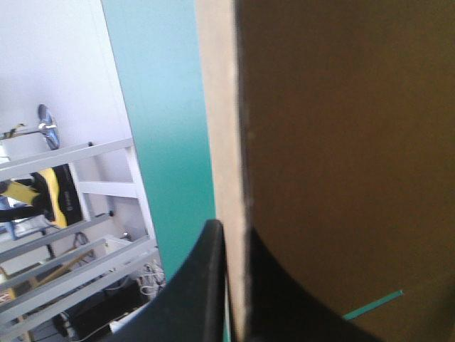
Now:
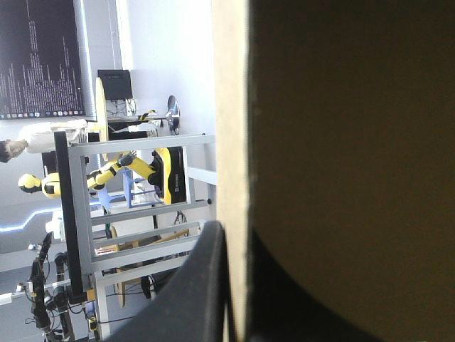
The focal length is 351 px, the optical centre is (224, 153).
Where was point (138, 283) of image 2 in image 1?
[49, 325]
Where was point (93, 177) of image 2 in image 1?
out of view
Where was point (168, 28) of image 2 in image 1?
[23, 30]
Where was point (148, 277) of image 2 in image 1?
[60, 315]
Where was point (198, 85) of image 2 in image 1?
[74, 91]
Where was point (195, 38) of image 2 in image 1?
[61, 40]
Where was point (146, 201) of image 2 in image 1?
[34, 228]
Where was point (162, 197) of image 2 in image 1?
[53, 219]
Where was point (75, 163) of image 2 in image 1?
out of view
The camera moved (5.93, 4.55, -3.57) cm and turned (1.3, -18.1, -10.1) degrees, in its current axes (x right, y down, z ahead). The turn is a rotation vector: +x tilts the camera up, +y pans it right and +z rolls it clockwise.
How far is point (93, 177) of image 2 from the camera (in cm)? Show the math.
Match in image 1: out of view, so can't triangulate
Depth ≈ 297.7 cm
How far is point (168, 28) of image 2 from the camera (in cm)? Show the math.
Match in image 1: (23, 30)
Lens distortion: small
Corrected for the turn = (23, 30) rotated by (-1.3, 18.1, 10.1) degrees = (172, 31)
Disparity in x = 172 − 168 = 4 px, too small to triangulate
Depth ≈ 335.9 cm
